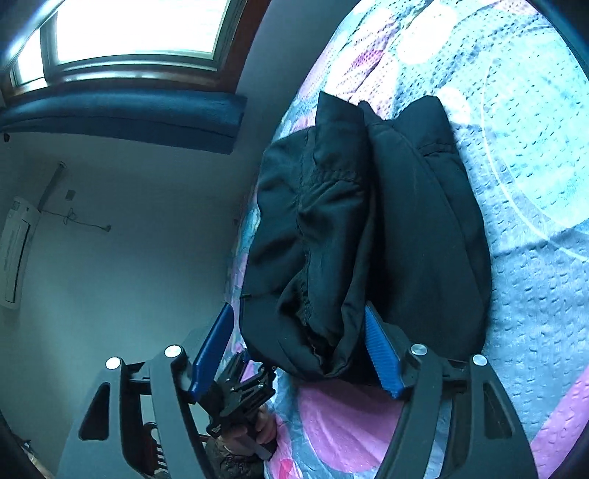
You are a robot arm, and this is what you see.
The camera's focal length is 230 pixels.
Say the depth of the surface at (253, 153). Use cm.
109.7
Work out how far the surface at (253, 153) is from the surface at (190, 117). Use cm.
41.8
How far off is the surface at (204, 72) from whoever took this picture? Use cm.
70.4
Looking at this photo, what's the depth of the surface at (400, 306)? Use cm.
12.4
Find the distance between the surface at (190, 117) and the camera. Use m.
0.735
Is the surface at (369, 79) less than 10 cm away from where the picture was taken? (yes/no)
no
